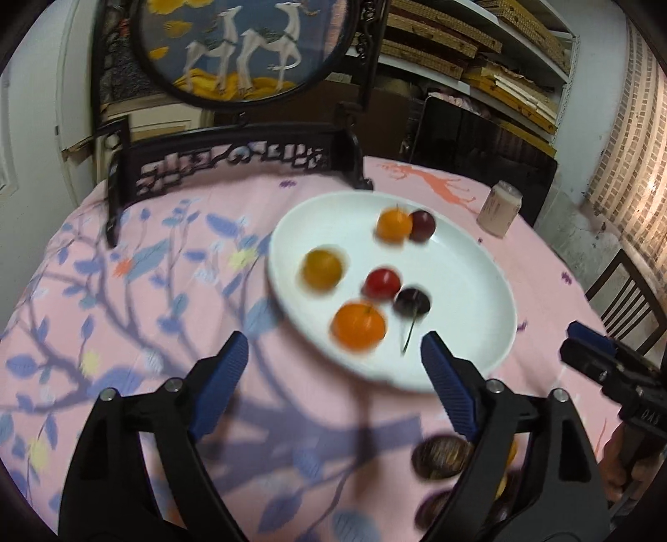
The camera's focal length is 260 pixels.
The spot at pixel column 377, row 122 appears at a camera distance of 0.985 m.
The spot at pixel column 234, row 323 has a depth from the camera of 0.185 m.
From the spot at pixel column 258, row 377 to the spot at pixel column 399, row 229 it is 0.213 m.
